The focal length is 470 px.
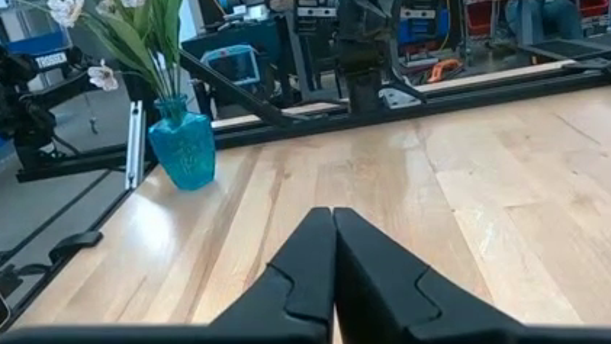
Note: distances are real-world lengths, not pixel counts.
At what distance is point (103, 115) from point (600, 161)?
4855mm

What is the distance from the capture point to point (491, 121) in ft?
2.20

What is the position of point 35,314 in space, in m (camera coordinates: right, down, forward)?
(-0.259, 0.136, 0.443)

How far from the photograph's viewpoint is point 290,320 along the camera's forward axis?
59 mm

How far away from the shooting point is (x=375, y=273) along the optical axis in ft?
0.24

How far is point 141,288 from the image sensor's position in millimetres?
450

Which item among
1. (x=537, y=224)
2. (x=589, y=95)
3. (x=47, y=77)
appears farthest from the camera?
(x=47, y=77)

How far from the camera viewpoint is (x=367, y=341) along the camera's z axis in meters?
0.08

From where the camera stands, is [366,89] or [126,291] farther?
[366,89]

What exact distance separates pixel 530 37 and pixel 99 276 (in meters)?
3.27

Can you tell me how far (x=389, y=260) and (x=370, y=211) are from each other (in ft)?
1.41

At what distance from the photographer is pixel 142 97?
0.75 metres

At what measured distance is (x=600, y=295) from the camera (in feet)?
1.09

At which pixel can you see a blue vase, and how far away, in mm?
[183, 148], 574 mm

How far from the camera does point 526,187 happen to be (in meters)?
0.48

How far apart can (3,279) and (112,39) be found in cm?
27.1

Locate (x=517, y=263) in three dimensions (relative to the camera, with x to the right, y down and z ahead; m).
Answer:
(0.167, 0.072, 0.380)

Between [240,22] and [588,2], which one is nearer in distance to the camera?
[240,22]
